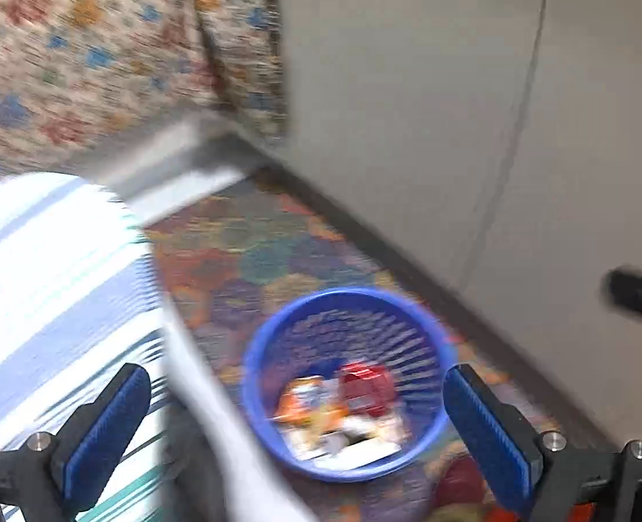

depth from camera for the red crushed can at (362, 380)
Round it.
20 in
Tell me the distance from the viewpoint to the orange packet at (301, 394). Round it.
21 in
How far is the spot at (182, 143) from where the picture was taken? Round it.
40 in
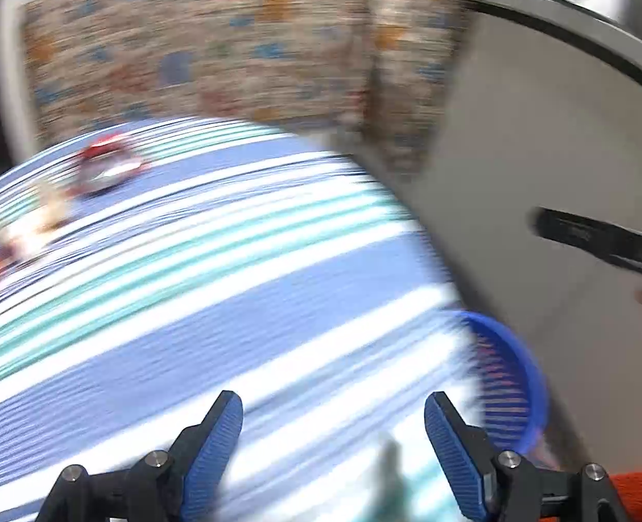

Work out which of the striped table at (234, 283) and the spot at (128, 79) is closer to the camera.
the striped table at (234, 283)
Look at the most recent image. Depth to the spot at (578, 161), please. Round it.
16 in
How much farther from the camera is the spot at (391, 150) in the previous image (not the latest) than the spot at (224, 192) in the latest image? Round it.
13 in
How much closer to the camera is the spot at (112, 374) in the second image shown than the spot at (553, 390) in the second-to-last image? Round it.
16 in
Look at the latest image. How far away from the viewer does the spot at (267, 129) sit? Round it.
15 in
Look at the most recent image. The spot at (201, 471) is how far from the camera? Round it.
3 in
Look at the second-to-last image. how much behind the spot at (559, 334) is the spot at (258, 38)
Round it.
7 in
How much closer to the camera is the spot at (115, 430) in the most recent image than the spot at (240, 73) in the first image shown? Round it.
25 in
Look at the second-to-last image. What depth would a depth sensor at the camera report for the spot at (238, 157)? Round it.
47 in
